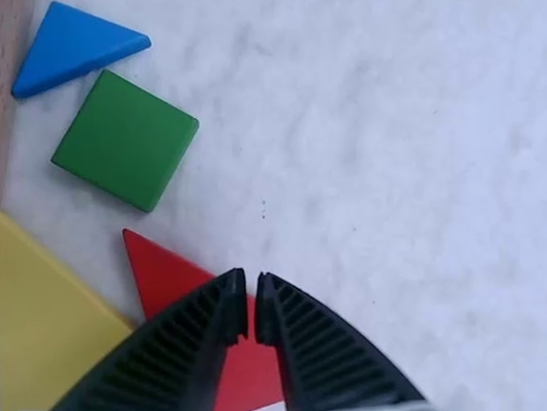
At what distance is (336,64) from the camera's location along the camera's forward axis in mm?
174

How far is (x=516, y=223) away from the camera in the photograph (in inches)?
6.82

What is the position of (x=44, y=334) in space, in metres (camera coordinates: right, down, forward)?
(-0.073, 0.041, 0.148)

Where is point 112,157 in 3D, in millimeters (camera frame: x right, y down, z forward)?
(-53, -16, 153)

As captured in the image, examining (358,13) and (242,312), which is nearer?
(242,312)

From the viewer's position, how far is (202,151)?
0.17 m

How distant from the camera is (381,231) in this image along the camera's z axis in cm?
16.8

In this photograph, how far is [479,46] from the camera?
0.588 ft

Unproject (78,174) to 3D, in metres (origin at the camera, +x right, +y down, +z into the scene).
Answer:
(-0.063, -0.010, 0.152)

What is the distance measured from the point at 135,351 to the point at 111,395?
0.042 feet

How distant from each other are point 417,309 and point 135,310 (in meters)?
0.10

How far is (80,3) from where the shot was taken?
0.548 feet

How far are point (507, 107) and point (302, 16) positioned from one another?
0.275 ft

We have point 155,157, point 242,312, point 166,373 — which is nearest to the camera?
point 166,373

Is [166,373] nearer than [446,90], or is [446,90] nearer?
[166,373]

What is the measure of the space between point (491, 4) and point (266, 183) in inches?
4.38

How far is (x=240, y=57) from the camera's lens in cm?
17.1

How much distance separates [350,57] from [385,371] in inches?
4.74

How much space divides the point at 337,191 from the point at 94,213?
0.280 ft

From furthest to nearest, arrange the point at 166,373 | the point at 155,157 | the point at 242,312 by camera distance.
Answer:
1. the point at 155,157
2. the point at 242,312
3. the point at 166,373

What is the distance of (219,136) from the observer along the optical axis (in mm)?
167

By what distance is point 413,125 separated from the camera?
17.4cm

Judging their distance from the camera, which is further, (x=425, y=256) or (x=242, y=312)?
(x=425, y=256)
